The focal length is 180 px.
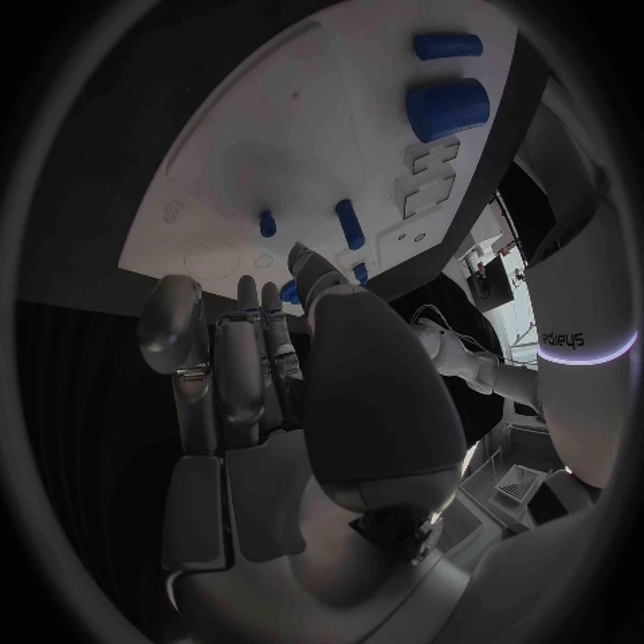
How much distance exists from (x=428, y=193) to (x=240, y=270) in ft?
0.76

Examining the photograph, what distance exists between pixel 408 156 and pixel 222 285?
240 millimetres

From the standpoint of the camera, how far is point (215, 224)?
135mm

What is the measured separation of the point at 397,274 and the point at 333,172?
1.283 feet

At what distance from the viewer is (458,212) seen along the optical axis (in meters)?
0.25

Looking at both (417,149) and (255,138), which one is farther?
(417,149)

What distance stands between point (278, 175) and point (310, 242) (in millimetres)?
87

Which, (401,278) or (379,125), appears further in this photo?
(401,278)

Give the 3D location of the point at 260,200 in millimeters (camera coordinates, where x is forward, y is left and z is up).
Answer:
(121, 42, 72)

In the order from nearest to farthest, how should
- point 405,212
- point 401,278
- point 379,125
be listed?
1. point 379,125
2. point 405,212
3. point 401,278

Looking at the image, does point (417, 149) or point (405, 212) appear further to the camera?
point (405, 212)

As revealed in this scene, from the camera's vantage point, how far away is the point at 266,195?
11.8 cm

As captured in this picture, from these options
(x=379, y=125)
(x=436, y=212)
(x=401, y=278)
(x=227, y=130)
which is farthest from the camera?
(x=401, y=278)

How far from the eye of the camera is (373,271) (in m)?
0.36

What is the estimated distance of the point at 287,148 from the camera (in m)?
0.09

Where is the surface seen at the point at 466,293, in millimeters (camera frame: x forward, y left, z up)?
(1330, -1379, 202)

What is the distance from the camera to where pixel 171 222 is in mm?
109

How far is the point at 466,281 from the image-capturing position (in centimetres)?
133.2

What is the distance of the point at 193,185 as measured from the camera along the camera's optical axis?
8.7cm

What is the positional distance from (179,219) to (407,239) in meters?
0.31

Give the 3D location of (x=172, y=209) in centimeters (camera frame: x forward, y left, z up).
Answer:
(10.2, 11.0, 6.7)

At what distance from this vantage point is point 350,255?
26.2cm
